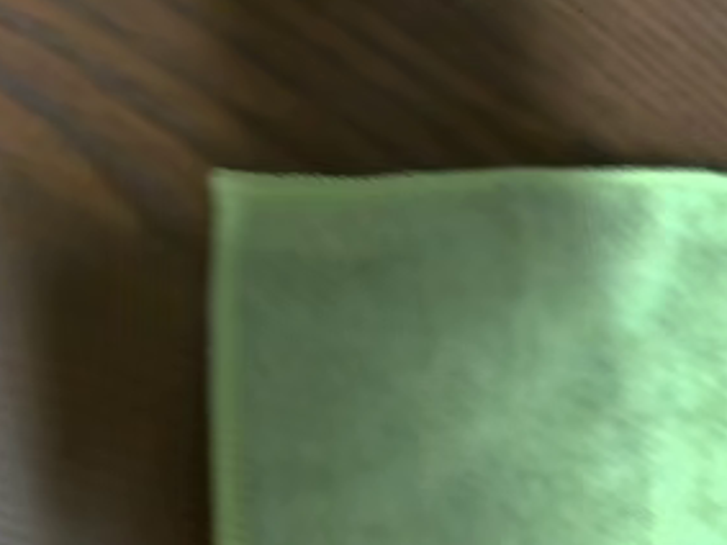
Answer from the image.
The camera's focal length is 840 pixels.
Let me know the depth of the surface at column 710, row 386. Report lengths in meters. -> 0.235 m
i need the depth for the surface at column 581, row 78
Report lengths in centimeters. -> 22.4 cm
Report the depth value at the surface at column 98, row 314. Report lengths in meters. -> 0.174 m
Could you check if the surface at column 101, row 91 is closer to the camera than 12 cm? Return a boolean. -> false
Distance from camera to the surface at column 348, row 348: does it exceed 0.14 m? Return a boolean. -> true
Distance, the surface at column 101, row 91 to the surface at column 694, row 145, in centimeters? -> 16.2 cm
